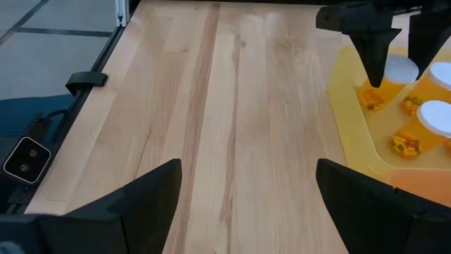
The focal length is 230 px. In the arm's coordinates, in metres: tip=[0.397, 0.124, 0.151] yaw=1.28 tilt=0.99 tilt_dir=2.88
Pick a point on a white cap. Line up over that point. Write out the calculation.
White cap: pixel (434, 110)
Where the gripper would land: (241, 236)
Offset right in the image ≈ 0.213 m
Offset up in the image ≈ 0.114 m
Image right, in the arm's axes = (cos(yaw), sin(yaw)) = (cos(1.28), sin(1.28)) = (0.287, 0.958)
Image up, in the arm's axes = (-sin(yaw), cos(yaw)) = (-0.958, 0.287)
Move = offset right × image right + offset up × image up = 0.213 × (0.287, 0.958) + 0.114 × (-0.958, 0.287) = (-0.048, 0.237) m
Goal = tip + move = (0.397, 0.124) + (-0.048, 0.237) = (0.349, 0.361) m
Distance to move = √((-0.048)² + 0.237²) = 0.242 m
Lined up before moving (within 0.02 m)? 0.242 ≥ 0.02, so no
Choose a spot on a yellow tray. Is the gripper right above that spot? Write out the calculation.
Yellow tray: pixel (420, 176)
Where the gripper would land: (241, 236)
Offset right in the image ≈ 0.171 m
Offset up in the image ≈ 0.042 m
Image right, in the arm's axes = (cos(yaw), sin(yaw)) = (cos(1.28), sin(1.28)) = (0.287, 0.958)
Image up, in the arm's axes = (-sin(yaw), cos(yaw)) = (-0.958, 0.287)
Move = offset right × image right + offset up × image up = 0.171 × (0.287, 0.958) + 0.042 × (-0.958, 0.287) = (0.009, 0.176) m
Goal = tip + move = (0.397, 0.124) + (0.009, 0.176) = (0.406, 0.300) m
Distance to move = √(0.009² + 0.176²) = 0.176 m
Lined up (within 0.02 m)? 0.176 ≥ 0.02, so no
